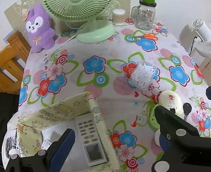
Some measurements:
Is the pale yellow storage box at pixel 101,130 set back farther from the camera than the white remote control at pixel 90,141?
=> no
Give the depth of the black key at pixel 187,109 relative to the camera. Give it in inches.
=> 9.9 in
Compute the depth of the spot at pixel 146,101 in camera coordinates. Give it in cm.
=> 28.2 cm
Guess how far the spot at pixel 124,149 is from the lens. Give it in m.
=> 0.228 m
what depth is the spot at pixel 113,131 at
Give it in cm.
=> 25.3 cm
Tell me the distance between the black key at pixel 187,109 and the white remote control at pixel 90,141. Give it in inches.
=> 10.9 in
